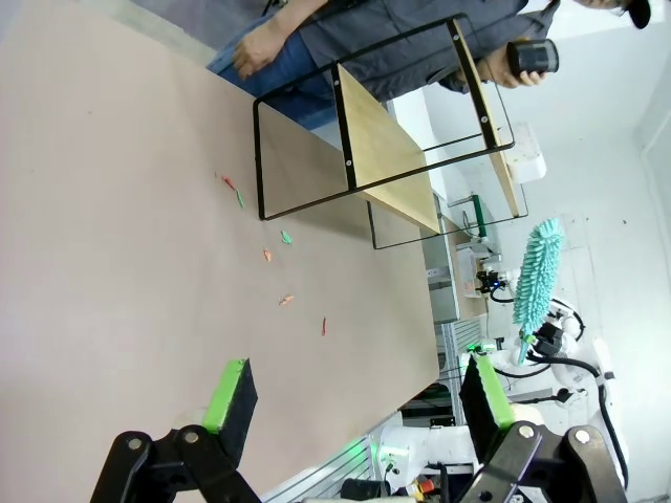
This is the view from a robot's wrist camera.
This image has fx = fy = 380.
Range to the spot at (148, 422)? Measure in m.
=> 0.32
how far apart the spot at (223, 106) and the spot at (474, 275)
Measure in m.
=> 2.11
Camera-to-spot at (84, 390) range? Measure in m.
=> 0.27
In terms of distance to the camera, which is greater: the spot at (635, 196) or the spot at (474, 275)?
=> spot at (635, 196)
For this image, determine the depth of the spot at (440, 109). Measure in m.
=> 2.69
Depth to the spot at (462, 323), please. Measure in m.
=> 2.22
